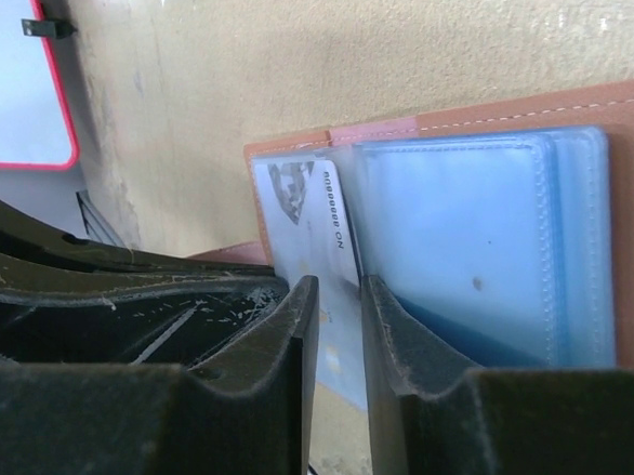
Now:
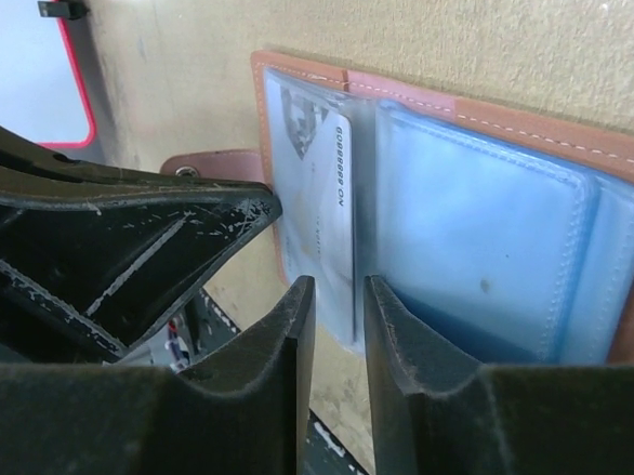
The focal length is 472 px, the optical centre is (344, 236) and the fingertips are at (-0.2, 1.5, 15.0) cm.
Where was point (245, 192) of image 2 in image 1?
[256, 280]
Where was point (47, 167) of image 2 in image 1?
[57, 251]
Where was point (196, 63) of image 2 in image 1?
[205, 112]
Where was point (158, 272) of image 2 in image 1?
[166, 357]
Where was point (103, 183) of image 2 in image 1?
[115, 271]
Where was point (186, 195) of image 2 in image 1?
[200, 285]
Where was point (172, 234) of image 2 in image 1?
[182, 322]
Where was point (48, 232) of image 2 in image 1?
[56, 324]
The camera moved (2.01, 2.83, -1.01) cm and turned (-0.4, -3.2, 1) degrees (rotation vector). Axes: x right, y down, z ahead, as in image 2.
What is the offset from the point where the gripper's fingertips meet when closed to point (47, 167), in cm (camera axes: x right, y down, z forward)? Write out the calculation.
In image 1: (57, 251)
Lens distortion: small
Corrected for the turn = (57, 251) rotated by (0.4, 3.2, -1) degrees = (92, 252)
Parallax in y = 252 − 167 = 85 px
Pixels from centre = 252 − 236 = 16 px
Depth = (focal length × move down − pixels from centre × move ahead) / parallax = (472 × 2.83 − 16 × (-1.01)) / 85 = (1335.76 − (-16.16)) / 85 = 1351.92 / 85 = 15.9 cm
Right of the camera = (x − centre x) × depth / focal length = (47 − 344) × 15.9 / 472 = -10.0 cm
Down from the camera = (y − centre y) × depth / focal length = (167 − 236) × 15.9 / 472 = -2.3 cm
From the fingertips = (right, down, depth) − fingertips = (-10.0, -2.3, 15.9) − (-0.2, 1.5, 15.0) = (-9.8, -3.8, 0.9) cm
Would the fingertips close on that exact spot? no
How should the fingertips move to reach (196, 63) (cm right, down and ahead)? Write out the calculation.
In image 1: (205, 112)
Lens distortion: small
Corrected for the turn = (205, 112) rotated by (0.4, 3.2, -1) degrees = (231, 113)
Parallax in y = 113 − 63 = 50 px
Pixels from centre = 113 − 236 = -123 px
Depth = (focal length × move down − pixels from centre × move ahead) / parallax = (472 × 2.83 − (-123) × (-1.01)) / 50 = (1335.76 − 124.23) / 50 = 1211.53 / 50 = 24.2 cm
Right of the camera = (x − centre x) × depth / focal length = (196 − 344) × 24.2 / 472 = -7.6 cm
Down from the camera = (y − centre y) × depth / focal length = (63 − 236) × 24.2 / 472 = -8.9 cm
From the fingertips = (right, down, depth) − fingertips = (-7.6, -8.9, 24.2) − (-0.2, 1.5, 15.0) = (-7.4, -10.4, 9.2) cm
Would the fingertips close on that exact spot? no
